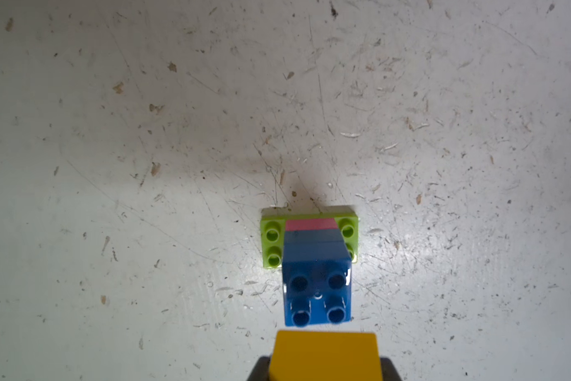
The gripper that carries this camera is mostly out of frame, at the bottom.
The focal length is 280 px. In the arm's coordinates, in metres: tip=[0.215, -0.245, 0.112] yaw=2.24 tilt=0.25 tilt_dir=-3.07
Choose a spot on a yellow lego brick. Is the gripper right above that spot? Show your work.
Yellow lego brick: at (324, 370)
Spot straight below the gripper: (314, 313)
Gap right in the image ≈ -0.003 m
Gap up in the image ≈ 0.017 m, after correcting for the viewing angle (in raw pixels, the point is below the landing spot)
Image right, in the arm's axes = (cos(yaw), sin(yaw)) = (cos(2.24), sin(2.24)) = (-0.620, 0.784)
Image up, in the arm's axes = (-sin(yaw), cos(yaw)) = (-0.784, -0.620)
Move = gap right × image right + gap up × image up = -0.003 × (-0.620, 0.784) + 0.017 × (-0.784, -0.620) = (-0.011, -0.013) m
New position = tip + move = (0.215, -0.245) + (-0.011, -0.013) = (0.204, -0.258) m
Distance to move = √((-0.011)² + (-0.013)²) = 0.017 m
Lined up (within 0.02 m)? 0.017 < 0.02, so yes
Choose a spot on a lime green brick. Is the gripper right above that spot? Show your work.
Lime green brick: at (272, 223)
Spot straight below the gripper: (314, 313)
Gap right in the image ≈ -0.020 m
Gap up in the image ≈ 0.025 m
Image right, in the arm's axes = (cos(yaw), sin(yaw)) = (cos(2.24), sin(2.24)) = (-0.620, 0.784)
Image up, in the arm's axes = (-sin(yaw), cos(yaw)) = (-0.784, -0.620)
Move = gap right × image right + gap up × image up = -0.020 × (-0.620, 0.784) + 0.025 × (-0.784, -0.620) = (-0.007, -0.031) m
New position = tip + move = (0.215, -0.245) + (-0.007, -0.031) = (0.208, -0.276) m
Distance to move = √((-0.007)² + (-0.031)²) = 0.032 m
Lined up (within 0.02 m)? 0.032 ≥ 0.02, so no
